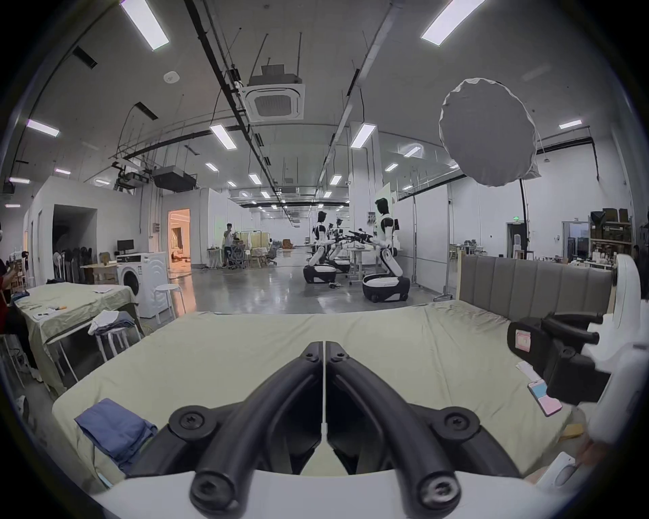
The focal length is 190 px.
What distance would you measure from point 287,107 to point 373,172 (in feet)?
14.114

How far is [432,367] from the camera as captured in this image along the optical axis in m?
0.536

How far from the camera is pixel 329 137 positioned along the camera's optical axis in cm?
668.5

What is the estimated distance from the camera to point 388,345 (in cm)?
73.0

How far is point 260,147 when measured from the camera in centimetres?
700.7

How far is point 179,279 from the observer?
4373 mm

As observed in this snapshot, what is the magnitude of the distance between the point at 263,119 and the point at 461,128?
10.992 feet

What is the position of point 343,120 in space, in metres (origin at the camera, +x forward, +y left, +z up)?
(4.325, -0.503, 3.805)

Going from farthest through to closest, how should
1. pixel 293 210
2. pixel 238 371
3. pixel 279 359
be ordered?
pixel 293 210 > pixel 279 359 > pixel 238 371

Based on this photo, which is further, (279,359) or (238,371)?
(279,359)

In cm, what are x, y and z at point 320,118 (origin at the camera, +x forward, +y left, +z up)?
(549.9, 13.3, 495.6)

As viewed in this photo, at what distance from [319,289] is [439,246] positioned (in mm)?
2313

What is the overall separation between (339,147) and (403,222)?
4780 mm

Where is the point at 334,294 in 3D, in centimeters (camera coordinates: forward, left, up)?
(332.1, -17.0, -60.6)

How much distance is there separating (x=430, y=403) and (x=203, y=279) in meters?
5.686

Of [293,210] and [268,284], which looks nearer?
[268,284]

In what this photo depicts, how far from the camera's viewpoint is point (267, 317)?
1.085 metres

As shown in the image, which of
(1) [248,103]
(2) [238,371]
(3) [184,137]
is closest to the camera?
(2) [238,371]

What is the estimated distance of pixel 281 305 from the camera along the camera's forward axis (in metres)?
2.779

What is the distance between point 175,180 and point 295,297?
609.7 cm

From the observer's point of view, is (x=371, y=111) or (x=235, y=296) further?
(x=371, y=111)

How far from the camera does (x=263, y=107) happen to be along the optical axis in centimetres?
250.3

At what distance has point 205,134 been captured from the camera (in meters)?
3.472
